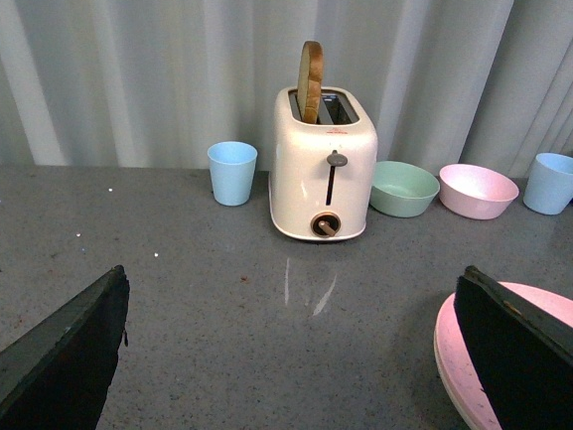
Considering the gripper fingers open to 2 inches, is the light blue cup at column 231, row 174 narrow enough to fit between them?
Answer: No
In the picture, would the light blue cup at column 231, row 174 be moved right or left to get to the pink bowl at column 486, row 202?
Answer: Right
